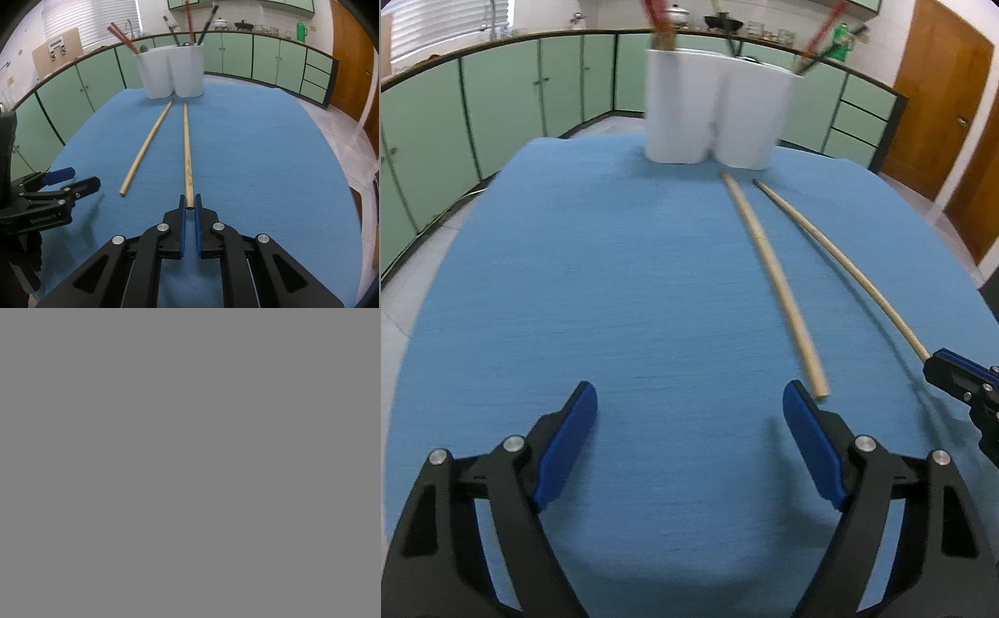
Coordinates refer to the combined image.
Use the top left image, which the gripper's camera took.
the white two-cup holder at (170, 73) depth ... 0.281 m
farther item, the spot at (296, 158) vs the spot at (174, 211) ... the spot at (296, 158)
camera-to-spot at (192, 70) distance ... 0.258 m
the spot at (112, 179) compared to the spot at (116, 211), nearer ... the spot at (116, 211)
